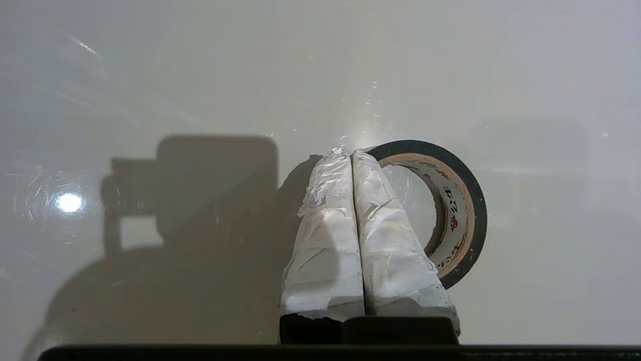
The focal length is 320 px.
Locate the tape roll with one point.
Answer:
(451,210)

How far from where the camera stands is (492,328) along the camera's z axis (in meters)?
0.218
